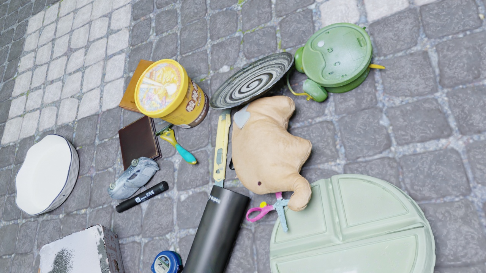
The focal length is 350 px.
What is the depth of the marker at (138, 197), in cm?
73.2
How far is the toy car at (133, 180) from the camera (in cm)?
73.3
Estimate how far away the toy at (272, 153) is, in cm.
57.9
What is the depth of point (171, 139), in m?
0.708
